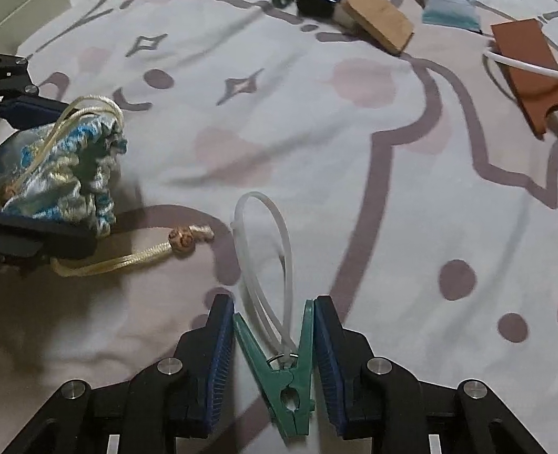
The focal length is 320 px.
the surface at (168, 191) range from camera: 0.156 meters
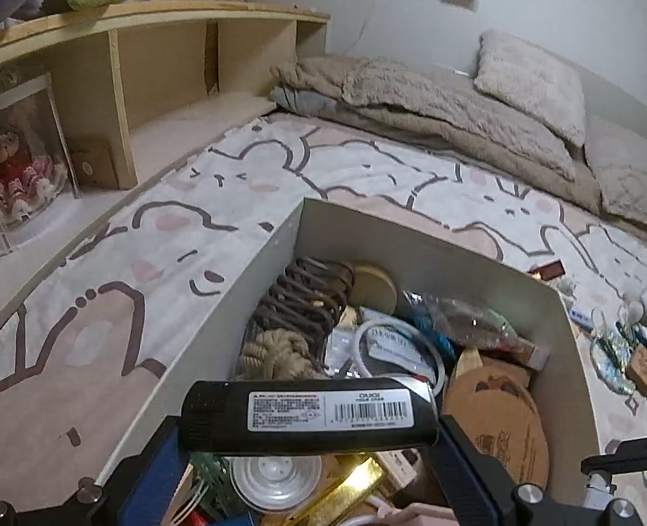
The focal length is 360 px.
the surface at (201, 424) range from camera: 0.095 meters
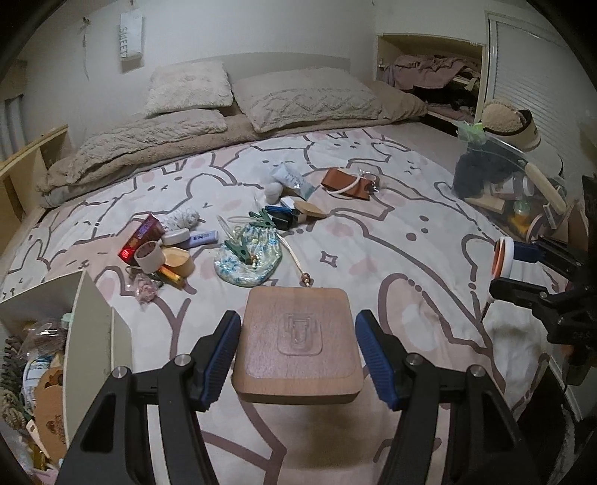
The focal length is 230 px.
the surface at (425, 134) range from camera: 0.871 meters
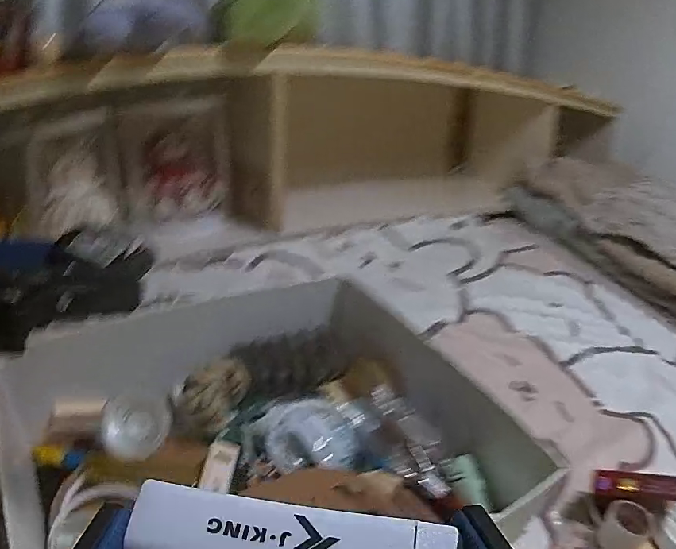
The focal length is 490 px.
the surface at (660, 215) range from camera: 0.784 meters
